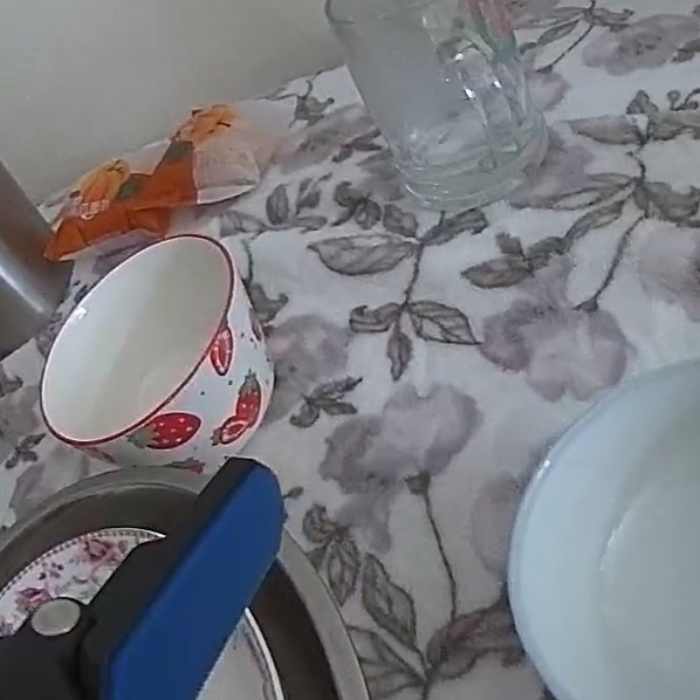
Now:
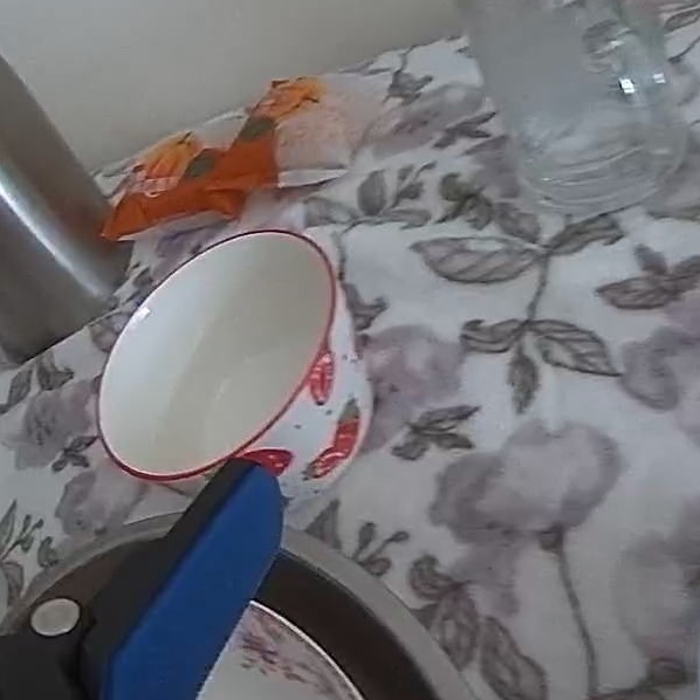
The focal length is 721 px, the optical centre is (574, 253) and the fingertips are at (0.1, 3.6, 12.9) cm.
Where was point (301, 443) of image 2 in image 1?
[207, 409]
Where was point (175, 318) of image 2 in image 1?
[105, 317]
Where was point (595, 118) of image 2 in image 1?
[465, 125]
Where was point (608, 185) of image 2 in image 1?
[475, 183]
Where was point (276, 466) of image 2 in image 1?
[186, 430]
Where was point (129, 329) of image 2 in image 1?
[66, 328]
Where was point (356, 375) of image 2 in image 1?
[255, 354]
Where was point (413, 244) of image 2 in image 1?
[309, 244]
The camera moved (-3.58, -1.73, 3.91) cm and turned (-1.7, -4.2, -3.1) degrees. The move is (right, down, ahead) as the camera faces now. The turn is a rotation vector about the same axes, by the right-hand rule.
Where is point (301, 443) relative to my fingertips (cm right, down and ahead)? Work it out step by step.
Match in image 1: (207, 409)
Lens distortion: large, but it has little effect on this depth
Corrected for the turn = (207, 409) rotated by (1.7, 4.2, 3.1) degrees = (266, 364)
Disparity in y = 364 - 443 = -79 px
Pixels from centre = 364 - 253 = 111 px
Depth = (focal length · move down - pixels from centre · move ahead) / disparity = (721 · (-1.73) - 111 · 3.91) / (-79) = (-1247.33 - 434.01) / (-79) = -1681.34 / (-79) = 21.3 cm
Right of the camera ≈ -8.7 cm
Down from the camera ≈ 6.1 cm
From the fingertips = (right, down, depth) - fingertips = (-8.7, 6.1, 21.3) - (0.1, 3.6, 12.9) = (-8.8, 2.5, 8.4) cm
Between the fingers? no
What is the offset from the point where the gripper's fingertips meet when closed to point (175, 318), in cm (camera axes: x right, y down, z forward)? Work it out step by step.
Match in image 1: (105, 317)
Lens distortion: large, but it has little effect on this depth
Corrected for the turn = (105, 317) rotated by (1.7, 4.2, 3.1) degrees = (176, 270)
Disparity in y = 270 - 318 = -48 px
Pixels from centre = 270 - 253 = 17 px
Depth = (focal length · move down - pixels from centre · move ahead) / disparity = (721 · (-1.73) - 17 · 3.91) / (-48) = (-1247.33 - 66.47) / (-48) = -1313.8 / (-48) = 27.4 cm
Right of the camera ≈ -17.1 cm
Down from the camera ≈ 2.8 cm
From the fingertips = (right, down, depth) - fingertips = (-17.1, 2.8, 27.4) - (0.1, 3.6, 12.9) = (-17.2, -0.8, 14.5) cm
Between the fingers? no
